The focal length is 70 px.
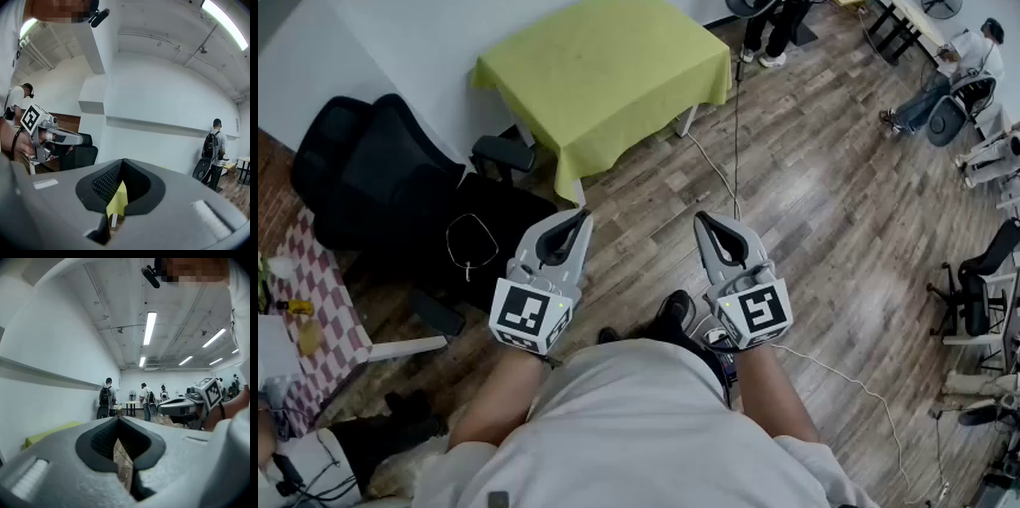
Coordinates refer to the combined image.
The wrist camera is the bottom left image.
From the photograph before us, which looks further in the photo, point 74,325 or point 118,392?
point 118,392

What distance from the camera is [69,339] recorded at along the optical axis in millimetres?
861

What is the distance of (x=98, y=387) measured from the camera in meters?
2.179

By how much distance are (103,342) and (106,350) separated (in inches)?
12.90

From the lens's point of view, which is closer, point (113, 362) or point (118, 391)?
point (113, 362)

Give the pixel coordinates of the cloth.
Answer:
(36, 438)

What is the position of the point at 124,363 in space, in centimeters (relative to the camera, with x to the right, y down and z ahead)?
(-3.5, -118.6, 432.3)

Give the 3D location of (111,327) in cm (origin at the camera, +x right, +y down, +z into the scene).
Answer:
(-36.0, -152.5, 173.0)

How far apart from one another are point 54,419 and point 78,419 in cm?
52.9

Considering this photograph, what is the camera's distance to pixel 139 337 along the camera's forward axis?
2624 mm

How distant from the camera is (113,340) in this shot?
244.8 centimetres

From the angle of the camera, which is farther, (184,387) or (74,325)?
(184,387)

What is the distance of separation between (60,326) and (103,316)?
120.2 centimetres

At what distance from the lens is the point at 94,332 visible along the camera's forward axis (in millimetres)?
1653

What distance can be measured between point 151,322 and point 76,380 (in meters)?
2.030

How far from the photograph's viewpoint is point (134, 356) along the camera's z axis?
4.121 metres

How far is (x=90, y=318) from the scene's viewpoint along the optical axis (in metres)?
1.386

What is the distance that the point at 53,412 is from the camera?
2.337 ft
